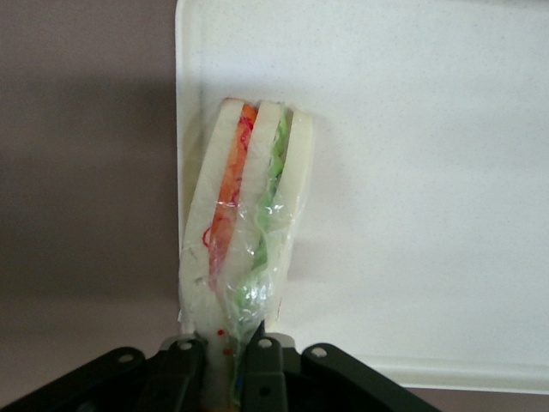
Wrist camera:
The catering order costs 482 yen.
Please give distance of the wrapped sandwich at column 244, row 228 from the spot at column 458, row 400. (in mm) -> 274
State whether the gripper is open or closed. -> Partly closed, around the wrapped item
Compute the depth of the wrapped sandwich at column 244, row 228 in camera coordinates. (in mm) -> 132
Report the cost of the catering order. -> The catering order costs 482 yen.
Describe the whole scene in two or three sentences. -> A sandwich in clear plastic wrap, with white bread and red and green fillings, is at the black gripper fingers at the bottom of the view. Behind it is a white tray on a brownish-grey surface.
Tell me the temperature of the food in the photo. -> I can't tell the food's temperature from a photo.
